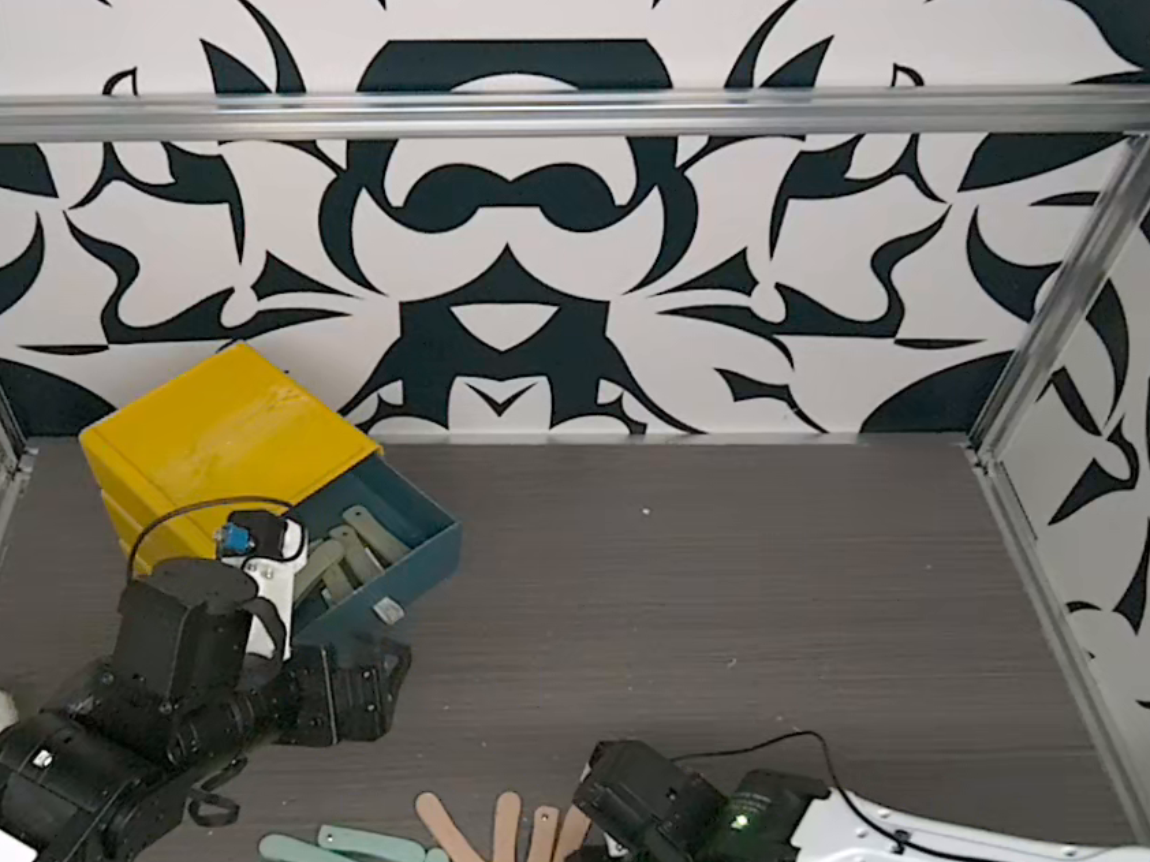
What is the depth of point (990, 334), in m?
1.159
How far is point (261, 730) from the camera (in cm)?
60.1
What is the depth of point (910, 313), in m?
1.141
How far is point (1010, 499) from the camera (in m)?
1.245
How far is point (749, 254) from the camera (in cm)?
108.7
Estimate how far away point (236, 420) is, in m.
0.939
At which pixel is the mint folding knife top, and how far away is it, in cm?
(406, 855), 90.8 cm
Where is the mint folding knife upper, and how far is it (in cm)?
(277, 849), 90.7 cm
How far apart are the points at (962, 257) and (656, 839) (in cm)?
77.2
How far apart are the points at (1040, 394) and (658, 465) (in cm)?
43.5
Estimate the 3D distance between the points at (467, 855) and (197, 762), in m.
0.414
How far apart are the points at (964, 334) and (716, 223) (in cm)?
33.9
